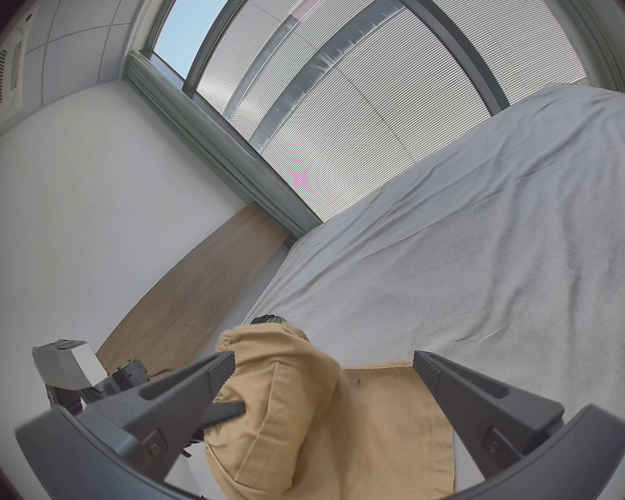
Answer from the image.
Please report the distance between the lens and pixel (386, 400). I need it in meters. 0.207 m
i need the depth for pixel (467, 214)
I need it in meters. 0.352 m
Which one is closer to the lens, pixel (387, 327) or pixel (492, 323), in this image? pixel (492, 323)
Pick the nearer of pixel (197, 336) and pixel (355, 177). pixel (197, 336)
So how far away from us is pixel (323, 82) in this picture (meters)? 0.933 m
